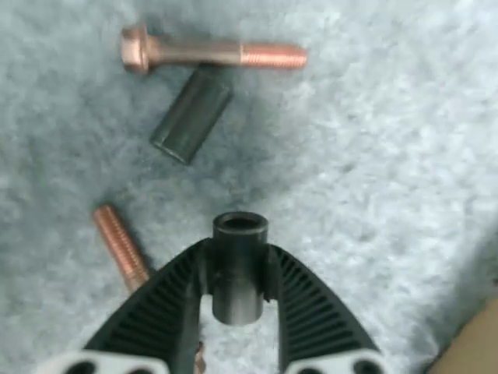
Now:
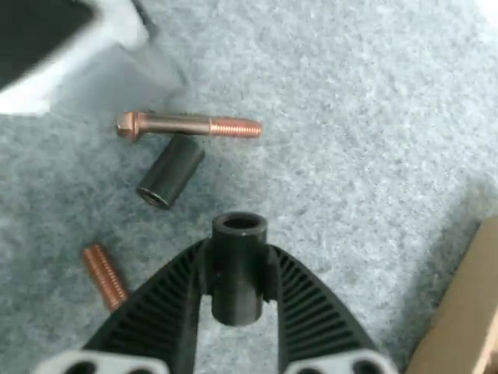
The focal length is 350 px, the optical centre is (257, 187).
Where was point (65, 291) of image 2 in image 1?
[78, 252]
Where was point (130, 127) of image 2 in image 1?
[137, 61]
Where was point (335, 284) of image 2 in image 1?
[379, 254]
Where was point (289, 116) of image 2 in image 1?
[348, 37]
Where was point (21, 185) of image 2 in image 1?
[20, 135]
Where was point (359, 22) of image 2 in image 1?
out of view
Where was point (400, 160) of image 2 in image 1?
[488, 100]
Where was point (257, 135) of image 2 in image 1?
[302, 66]
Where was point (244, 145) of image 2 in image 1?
[284, 79]
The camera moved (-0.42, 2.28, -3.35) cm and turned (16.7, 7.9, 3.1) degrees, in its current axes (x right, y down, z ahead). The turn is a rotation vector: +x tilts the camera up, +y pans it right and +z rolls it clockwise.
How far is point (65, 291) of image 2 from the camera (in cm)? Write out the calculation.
Same point in image 1: (78, 252)
Lens distortion: small
Without the rotation = (78, 252) rotated by (-16.7, -7.9, -3.1) degrees = (-7, 393)
Parallax in y = 393 − 291 = 102 px
Pixels from centre = 393 − 187 = 206 px
Depth = (focal length × move down − pixels from centre × move ahead) ÷ parallax = (350 × 2.28 − 206 × (-3.35)) ÷ 102 = (798 − (-690.1)) ÷ 102 = 1488.1 ÷ 102 = 14.6 cm
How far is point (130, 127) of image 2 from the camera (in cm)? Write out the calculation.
Same point in image 1: (137, 61)
Lens distortion: small
Without the rotation = (137, 61) rotated by (-16.7, -7.9, -3.1) degrees = (85, 172)
Parallax in x = 85 − 130 = -45 px
Pixels from centre = 85 − 257 = -172 px
Depth = (focal length × move right − pixels from centre × move ahead) ÷ parallax = (350 × (-0.42) − (-172) × (-3.35)) ÷ (-45) = (-147 − 576.2) ÷ (-45) = -723.2 ÷ (-45) = 16.1 cm
